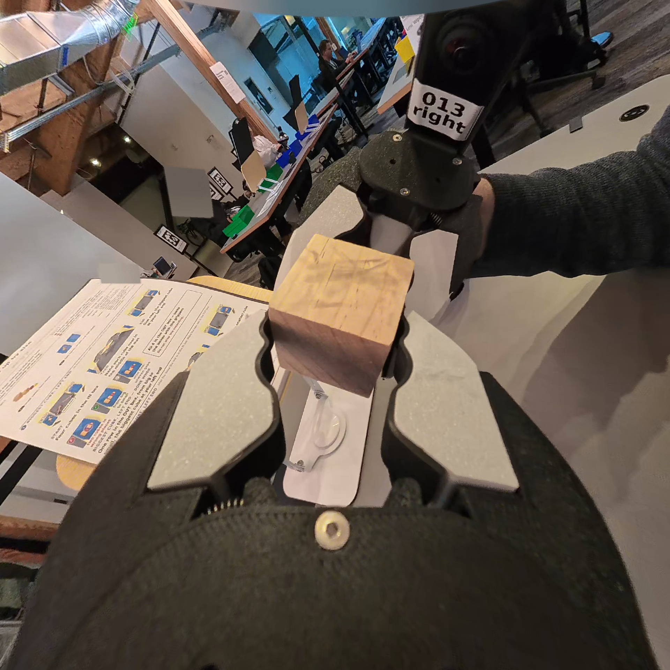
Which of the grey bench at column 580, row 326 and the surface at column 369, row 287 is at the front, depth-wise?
surface at column 369, row 287

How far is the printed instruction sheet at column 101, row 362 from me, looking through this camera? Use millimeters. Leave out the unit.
400

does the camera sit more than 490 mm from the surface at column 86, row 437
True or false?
False

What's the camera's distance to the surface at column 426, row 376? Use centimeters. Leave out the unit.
8.7

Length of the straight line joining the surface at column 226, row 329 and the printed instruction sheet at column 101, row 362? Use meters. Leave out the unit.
0.174

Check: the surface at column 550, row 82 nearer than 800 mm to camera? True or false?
False

